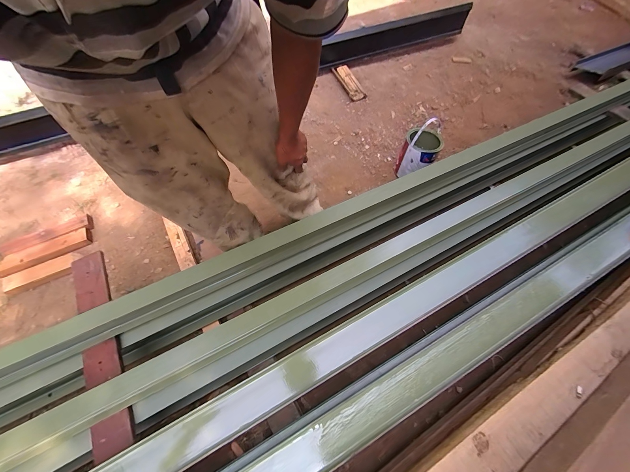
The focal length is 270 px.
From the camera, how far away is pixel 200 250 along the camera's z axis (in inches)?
43.55

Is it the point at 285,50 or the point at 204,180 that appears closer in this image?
the point at 285,50

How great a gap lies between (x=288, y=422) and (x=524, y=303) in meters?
0.79

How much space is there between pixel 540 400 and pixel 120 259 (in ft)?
4.86

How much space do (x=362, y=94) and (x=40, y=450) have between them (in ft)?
6.33

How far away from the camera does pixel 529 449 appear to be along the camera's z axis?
604 mm

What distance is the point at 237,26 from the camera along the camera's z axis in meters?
0.45

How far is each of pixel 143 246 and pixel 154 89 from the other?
0.94 meters

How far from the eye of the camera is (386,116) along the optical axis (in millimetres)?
1603

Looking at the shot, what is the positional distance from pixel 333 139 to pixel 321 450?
1.34 m

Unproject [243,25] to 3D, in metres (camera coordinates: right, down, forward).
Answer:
(-0.122, -0.360, 0.459)

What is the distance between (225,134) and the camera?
55.2cm

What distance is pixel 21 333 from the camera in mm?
1003

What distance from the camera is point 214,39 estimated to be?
0.43 meters

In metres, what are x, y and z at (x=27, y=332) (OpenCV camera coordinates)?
(-1.072, 0.361, 1.003)

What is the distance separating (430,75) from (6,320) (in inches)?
98.57

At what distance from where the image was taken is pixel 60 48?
226mm

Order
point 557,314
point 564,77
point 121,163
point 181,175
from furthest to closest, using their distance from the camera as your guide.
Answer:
1. point 564,77
2. point 557,314
3. point 181,175
4. point 121,163

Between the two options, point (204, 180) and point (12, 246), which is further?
point (12, 246)

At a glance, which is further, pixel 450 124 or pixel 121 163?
pixel 450 124

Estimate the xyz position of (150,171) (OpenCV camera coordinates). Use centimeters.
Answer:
(-31.5, -12.4, 51.6)

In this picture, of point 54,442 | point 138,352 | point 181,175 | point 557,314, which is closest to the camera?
point 181,175

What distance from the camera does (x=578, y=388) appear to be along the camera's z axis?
0.65 meters
